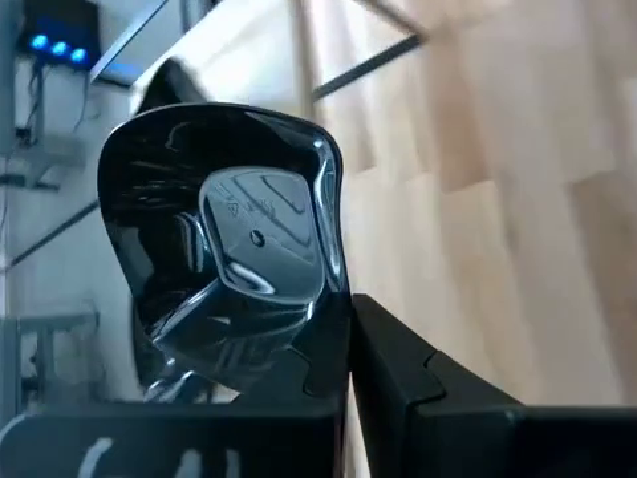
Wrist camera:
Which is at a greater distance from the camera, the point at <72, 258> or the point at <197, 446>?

The point at <72, 258> is the more distant one.

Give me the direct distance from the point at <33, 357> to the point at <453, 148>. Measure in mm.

Estimated: 3404 millimetres.

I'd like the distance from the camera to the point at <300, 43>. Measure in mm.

About 237 millimetres.

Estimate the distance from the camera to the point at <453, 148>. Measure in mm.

Its depth is about 331 millimetres.

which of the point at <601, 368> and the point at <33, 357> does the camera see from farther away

Farther: the point at <33, 357>

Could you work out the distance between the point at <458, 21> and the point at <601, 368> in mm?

Estimated: 266 millimetres.

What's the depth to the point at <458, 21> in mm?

Roughly 334 millimetres.

